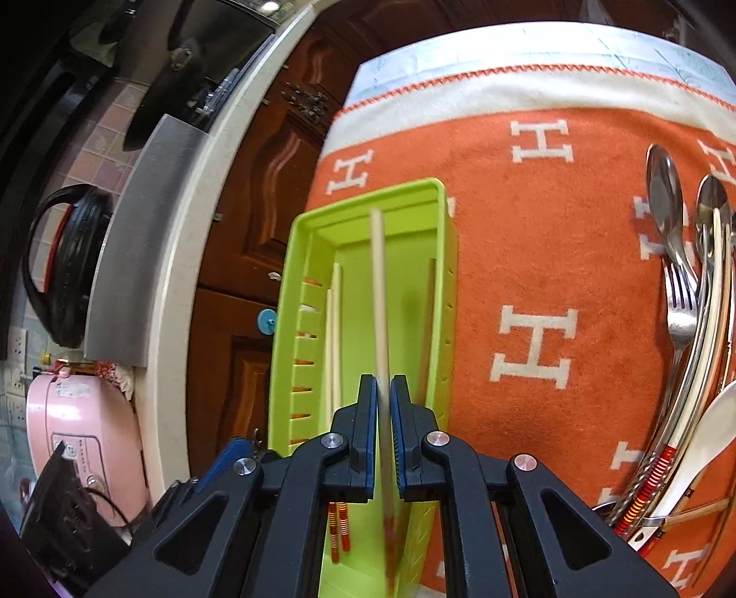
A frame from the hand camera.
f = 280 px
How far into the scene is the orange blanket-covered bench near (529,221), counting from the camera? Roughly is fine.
Around 15 cm.
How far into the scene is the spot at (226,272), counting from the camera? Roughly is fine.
Around 33 cm.
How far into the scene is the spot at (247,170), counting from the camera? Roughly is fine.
Around 34 cm.
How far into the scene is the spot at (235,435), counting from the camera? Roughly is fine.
Around 32 cm.
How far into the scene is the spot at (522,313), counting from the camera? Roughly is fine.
Around 15 cm.
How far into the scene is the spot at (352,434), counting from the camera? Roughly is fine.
Around 8 cm.
